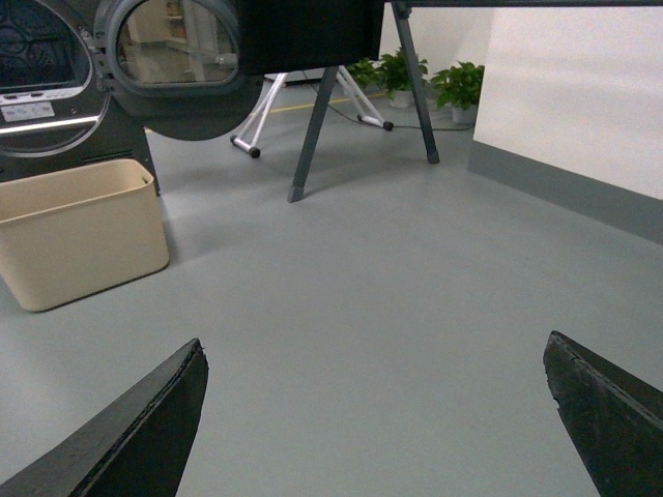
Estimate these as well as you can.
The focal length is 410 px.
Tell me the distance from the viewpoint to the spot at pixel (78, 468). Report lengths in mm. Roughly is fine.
approx. 62 millimeters
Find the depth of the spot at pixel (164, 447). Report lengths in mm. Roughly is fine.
approx. 79 millimeters
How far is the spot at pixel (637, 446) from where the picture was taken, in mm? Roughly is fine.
approx. 73 millimeters
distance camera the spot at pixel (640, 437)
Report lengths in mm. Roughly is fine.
approx. 72 millimeters
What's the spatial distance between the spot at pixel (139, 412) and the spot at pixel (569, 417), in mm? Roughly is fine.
approx. 89 millimeters
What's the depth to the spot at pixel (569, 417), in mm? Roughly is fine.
approx. 90 millimeters
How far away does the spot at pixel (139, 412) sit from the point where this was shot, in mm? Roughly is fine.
approx. 73 millimeters
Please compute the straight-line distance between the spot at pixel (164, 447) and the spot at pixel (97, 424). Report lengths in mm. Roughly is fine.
approx. 14 millimeters
